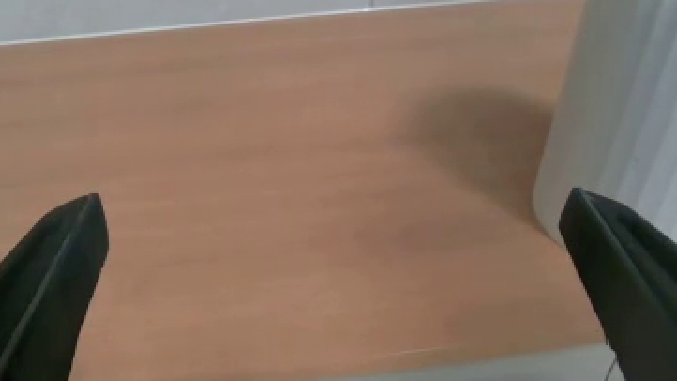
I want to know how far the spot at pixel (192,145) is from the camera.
About 0.602m.
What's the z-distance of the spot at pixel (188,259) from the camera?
About 0.462m.
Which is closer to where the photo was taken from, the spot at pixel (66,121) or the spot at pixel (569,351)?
The spot at pixel (569,351).
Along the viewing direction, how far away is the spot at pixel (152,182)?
About 0.548m.
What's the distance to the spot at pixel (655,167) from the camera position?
About 0.406m.
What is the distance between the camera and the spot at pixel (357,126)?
About 0.638m.
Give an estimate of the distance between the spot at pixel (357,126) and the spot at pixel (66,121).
About 0.313m.
